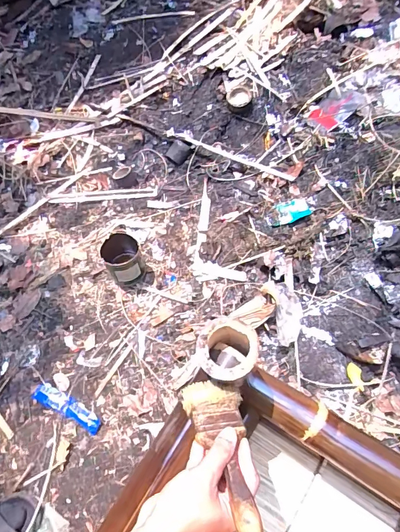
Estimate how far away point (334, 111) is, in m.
1.14
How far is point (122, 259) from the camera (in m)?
0.96
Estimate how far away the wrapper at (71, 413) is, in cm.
91.0
